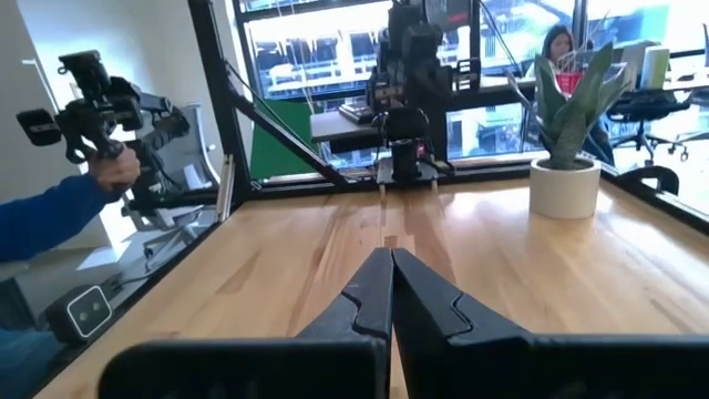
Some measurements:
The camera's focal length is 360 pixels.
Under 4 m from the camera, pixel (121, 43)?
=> yes
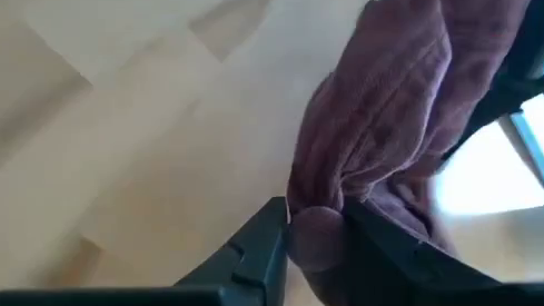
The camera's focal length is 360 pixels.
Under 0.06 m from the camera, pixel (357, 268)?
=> no
